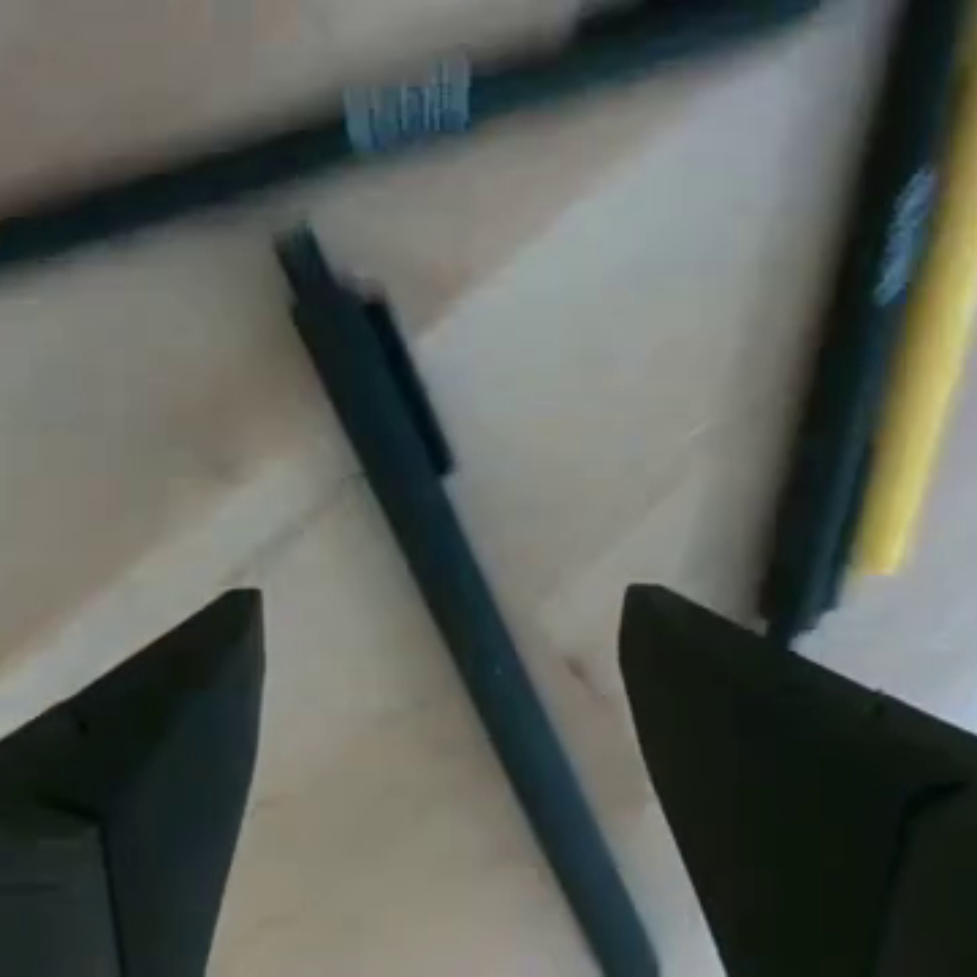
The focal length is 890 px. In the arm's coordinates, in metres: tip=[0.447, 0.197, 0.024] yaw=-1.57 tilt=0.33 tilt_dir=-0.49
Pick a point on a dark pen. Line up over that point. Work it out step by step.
Dark pen: at (454, 611)
Where the gripper would land: (416, 585)
Error right in the picture ≈ 0.006 m
Error up in the picture ≈ -0.005 m
Picture right, in the arm's axes = (cos(yaw), sin(yaw)) = (cos(-1.57), sin(-1.57)) = (0.001, -1.000)
Picture up, in the arm's axes = (-sin(yaw), cos(yaw)) = (1.000, 0.001)
Move = error right × picture right + error up × picture up = 0.006 × (0.001, -1.000) + (-0.005) × (1.000, 0.001) = (-0.005, -0.006) m
Goal = tip + move = (0.447, 0.197) + (-0.005, -0.006) = (0.442, 0.191) m
Distance to move = √((-0.005)² + (-0.006)²) = 0.008 m
Lined up to begin with (within 0.02 m)? 0.008 < 0.02, so yes
